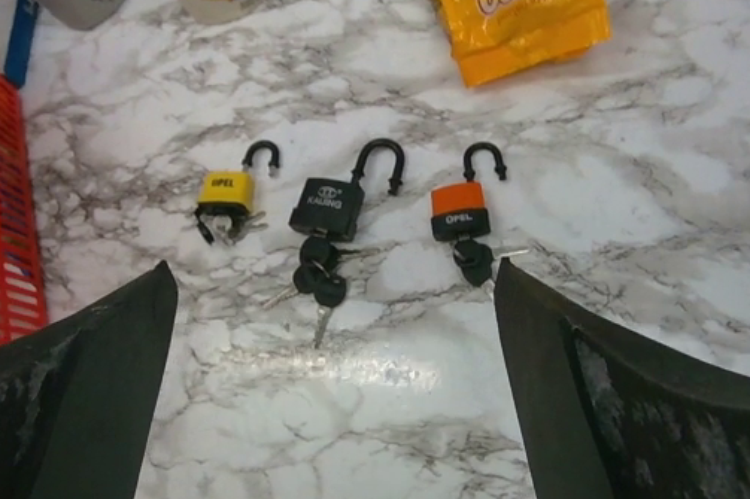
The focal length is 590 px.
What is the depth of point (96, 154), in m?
0.647
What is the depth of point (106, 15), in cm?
72.1
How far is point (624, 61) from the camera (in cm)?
49.9
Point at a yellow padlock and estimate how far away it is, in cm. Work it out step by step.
Location: (225, 195)
Edge pixels: (208, 175), (253, 199)
Size in pixels = sqrt((253 - 208)^2 + (199 - 175)^2) = 51 px
Actual size: about 4.9 cm
Distance = focal length * actual size / size in pixels = 590 * 4.9 / 51 = 56.7 cm
